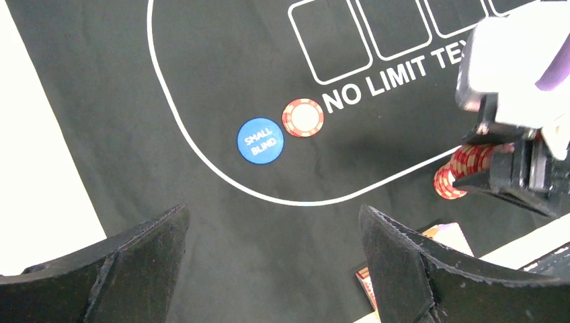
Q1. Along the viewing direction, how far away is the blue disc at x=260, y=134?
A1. about 0.304 m

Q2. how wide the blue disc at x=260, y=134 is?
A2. about 0.048 m

